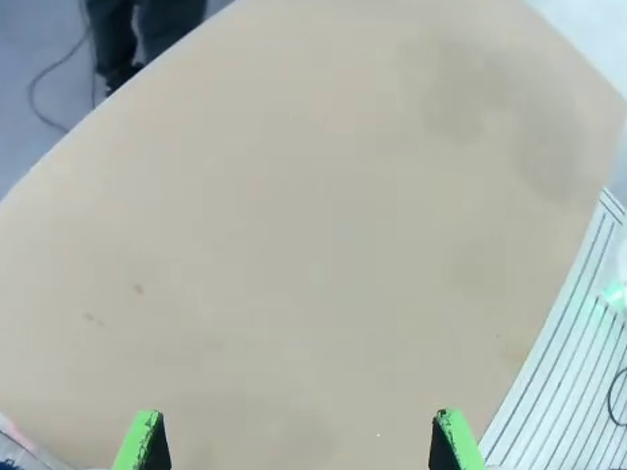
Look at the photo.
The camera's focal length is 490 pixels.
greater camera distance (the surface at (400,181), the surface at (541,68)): the surface at (541,68)
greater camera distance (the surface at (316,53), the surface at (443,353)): the surface at (316,53)
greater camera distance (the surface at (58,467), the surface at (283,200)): the surface at (283,200)
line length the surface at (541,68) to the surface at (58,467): 0.89 m
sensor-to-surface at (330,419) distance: 0.49 m
